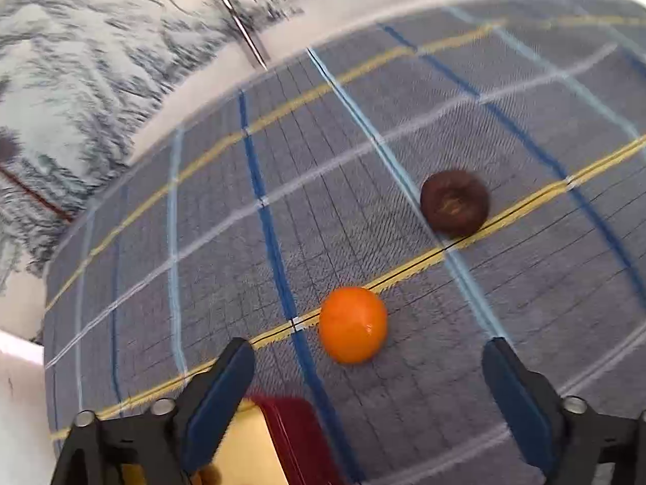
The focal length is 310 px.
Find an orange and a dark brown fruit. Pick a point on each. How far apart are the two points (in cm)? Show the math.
Orange: pixel (353, 325), depth ≈ 14.3 cm
Dark brown fruit: pixel (453, 202), depth ≈ 16.4 cm
Gap in the image plane ≈ 8.1 cm
Depth gap = 16.4 - 14.3 = 2.1 cm
Distance = √(gap in the image plane² + depth gap²) = √(8.1² + 2.1²) = 8.4 cm
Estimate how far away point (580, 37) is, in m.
0.240
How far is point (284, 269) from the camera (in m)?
0.203
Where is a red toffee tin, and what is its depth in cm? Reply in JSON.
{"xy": [315, 459], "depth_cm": 12.8}
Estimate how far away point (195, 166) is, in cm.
28.9
